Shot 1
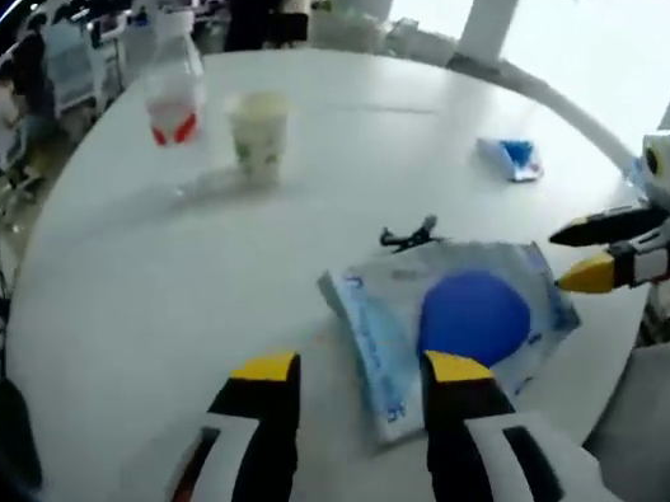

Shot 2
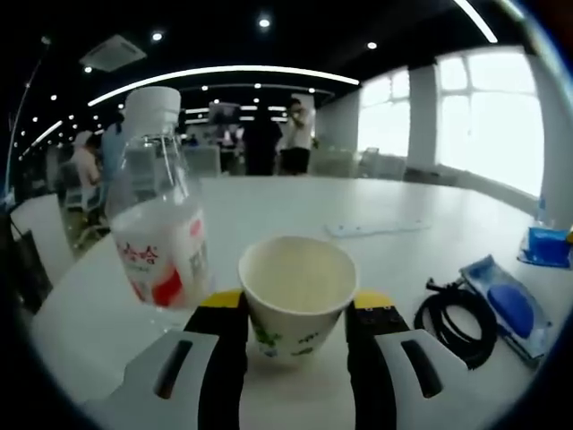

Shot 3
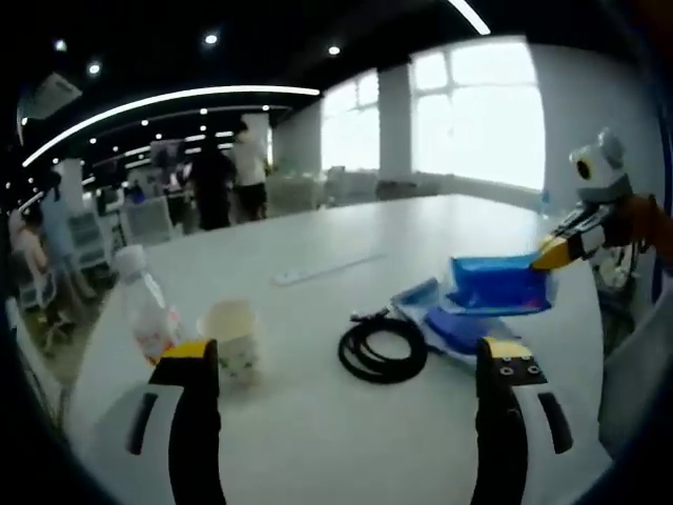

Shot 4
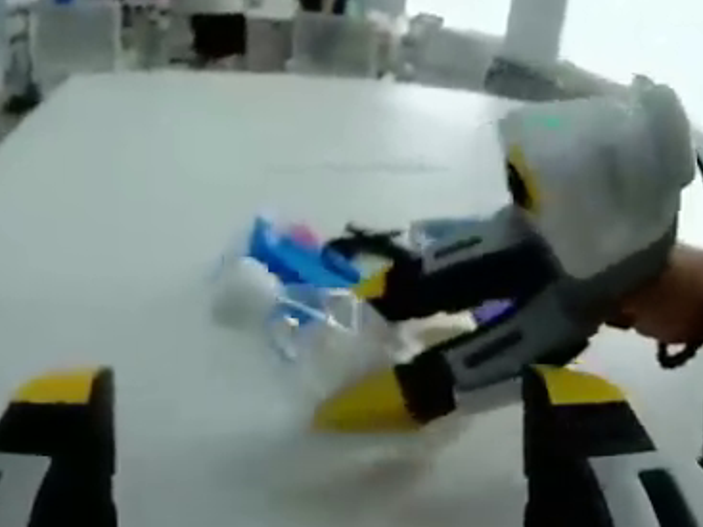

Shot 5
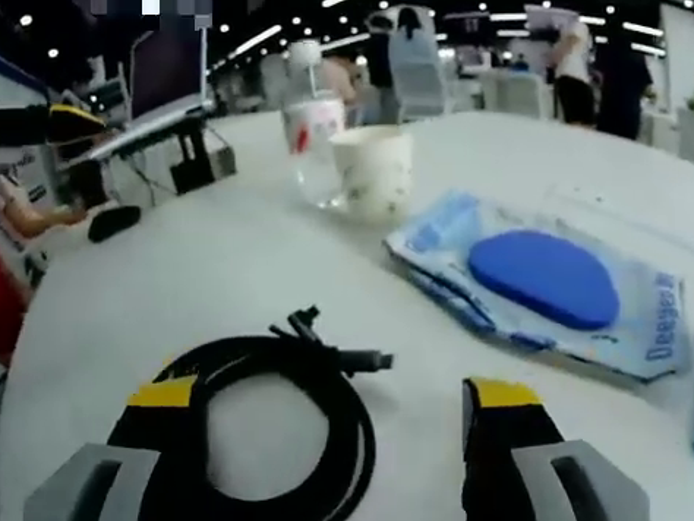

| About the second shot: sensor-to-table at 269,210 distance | 42.5 cm |
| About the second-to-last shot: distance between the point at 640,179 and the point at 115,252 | 39.7 cm |
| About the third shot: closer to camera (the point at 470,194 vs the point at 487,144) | The point at 487,144 |
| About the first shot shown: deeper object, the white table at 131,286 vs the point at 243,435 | The white table at 131,286 |
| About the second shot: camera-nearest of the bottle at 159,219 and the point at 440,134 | The bottle at 159,219 |
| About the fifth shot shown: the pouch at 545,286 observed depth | 15.7 cm |
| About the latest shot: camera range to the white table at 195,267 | 25.4 cm |
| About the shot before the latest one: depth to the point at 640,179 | 11.8 cm |
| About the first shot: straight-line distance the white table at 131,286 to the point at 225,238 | 9.4 cm |
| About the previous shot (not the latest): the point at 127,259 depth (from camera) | 33.6 cm |
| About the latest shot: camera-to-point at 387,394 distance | 13.3 cm |
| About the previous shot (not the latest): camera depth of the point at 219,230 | 40.3 cm |
